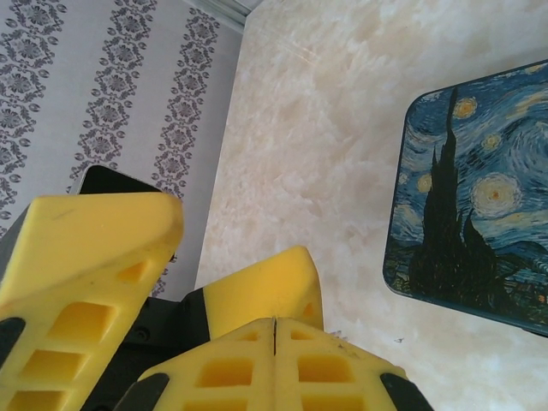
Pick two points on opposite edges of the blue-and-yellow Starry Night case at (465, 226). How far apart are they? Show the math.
True size: about 12.7 cm
Edge pixels: (465, 83), (465, 311)
Size in pixels = 311 - 83 = 228 px
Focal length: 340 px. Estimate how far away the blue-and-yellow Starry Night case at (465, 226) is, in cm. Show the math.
Distance from the camera = focal length * true size / size in pixels = 340 * 12.7 / 228 = 18.9 cm
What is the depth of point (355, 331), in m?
0.312
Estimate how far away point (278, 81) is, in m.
0.531
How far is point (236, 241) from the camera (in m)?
0.533
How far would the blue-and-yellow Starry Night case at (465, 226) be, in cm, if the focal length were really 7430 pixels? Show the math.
Distance from the camera = focal length * true size / size in pixels = 7430 * 12.7 / 228 = 413.9 cm
